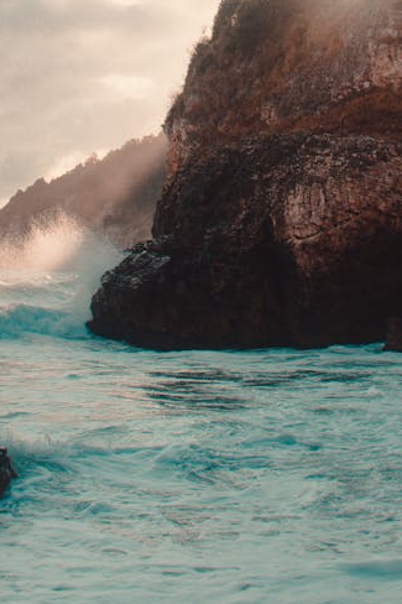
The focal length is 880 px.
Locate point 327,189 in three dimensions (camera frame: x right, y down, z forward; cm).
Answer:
(297, -263, 2041)

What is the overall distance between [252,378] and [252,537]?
9154mm

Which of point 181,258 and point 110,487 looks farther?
point 181,258

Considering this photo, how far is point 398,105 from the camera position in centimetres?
2279

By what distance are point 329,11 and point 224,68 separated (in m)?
4.89

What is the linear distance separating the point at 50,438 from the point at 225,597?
4.67m

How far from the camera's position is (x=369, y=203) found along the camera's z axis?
2011 cm

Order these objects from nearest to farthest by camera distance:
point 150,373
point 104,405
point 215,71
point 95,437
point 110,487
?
point 110,487 < point 95,437 < point 104,405 < point 150,373 < point 215,71

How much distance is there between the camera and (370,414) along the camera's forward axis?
11.7m

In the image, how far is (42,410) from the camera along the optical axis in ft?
40.6

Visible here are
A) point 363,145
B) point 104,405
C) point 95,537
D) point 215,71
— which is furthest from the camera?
point 215,71

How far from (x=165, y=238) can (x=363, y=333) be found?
6619 millimetres

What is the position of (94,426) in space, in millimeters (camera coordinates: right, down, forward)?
(-1272, 1464, 11187)

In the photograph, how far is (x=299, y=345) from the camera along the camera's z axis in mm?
20920

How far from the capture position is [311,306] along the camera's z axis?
20.7 m

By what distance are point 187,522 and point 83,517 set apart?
90cm

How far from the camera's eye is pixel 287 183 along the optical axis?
2120 cm

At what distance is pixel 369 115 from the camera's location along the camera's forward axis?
22780mm

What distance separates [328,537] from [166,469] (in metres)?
2.77

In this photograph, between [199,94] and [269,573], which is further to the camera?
[199,94]

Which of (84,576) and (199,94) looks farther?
(199,94)

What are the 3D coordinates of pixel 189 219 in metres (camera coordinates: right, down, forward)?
(-0.29, -2.23, 23.63)

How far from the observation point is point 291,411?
40.1ft
